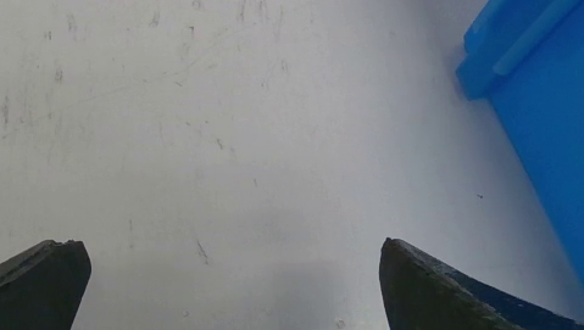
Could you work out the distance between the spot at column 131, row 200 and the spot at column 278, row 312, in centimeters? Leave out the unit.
7.2
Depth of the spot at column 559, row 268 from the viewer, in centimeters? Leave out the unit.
21.2
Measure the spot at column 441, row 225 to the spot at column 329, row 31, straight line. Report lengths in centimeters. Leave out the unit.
9.9
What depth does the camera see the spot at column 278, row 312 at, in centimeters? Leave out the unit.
19.5
